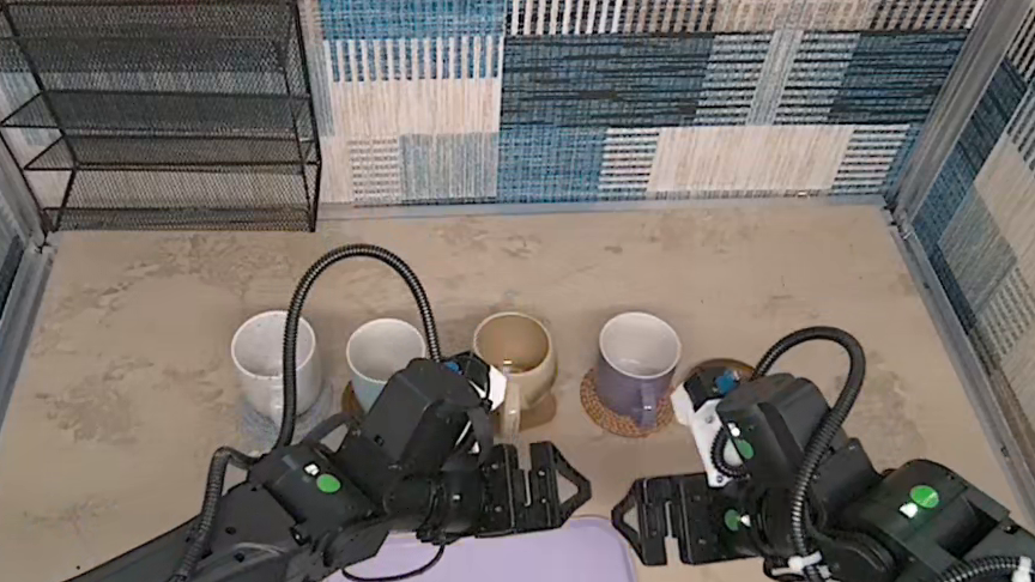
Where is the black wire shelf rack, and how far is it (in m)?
(125, 95), 1.115 m
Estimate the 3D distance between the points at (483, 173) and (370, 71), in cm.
21.2
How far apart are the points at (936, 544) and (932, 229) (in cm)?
83.3
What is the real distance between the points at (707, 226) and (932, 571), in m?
0.751
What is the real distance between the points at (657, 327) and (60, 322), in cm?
71.9
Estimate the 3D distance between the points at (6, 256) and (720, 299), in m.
0.929
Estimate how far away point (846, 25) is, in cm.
106.5
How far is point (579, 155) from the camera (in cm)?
121.2
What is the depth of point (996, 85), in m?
1.071
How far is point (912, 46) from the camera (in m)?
1.084
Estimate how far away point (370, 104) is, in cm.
114.4
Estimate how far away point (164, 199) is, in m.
1.242
